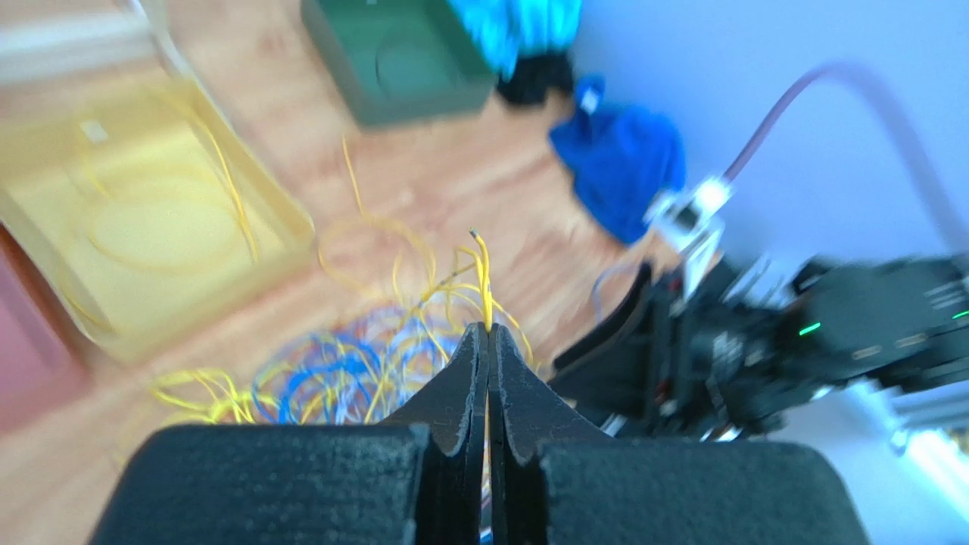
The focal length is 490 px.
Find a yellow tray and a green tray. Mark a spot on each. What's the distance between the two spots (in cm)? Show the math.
Yellow tray: at (119, 205), depth: about 43.8 cm
Green tray: at (409, 69), depth: about 65.0 cm
Gap across the image: about 31.0 cm
Depth gap = 65.0 - 43.8 = 21.2 cm
Distance = sqrt(gap across the image^2 + depth gap^2) = sqrt(31.0^2 + 21.2^2) = 37.6 cm
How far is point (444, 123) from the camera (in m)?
0.629
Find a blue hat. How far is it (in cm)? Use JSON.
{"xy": [617, 142], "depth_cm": 65.9}
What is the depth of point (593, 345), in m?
0.396
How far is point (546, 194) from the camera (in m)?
0.637
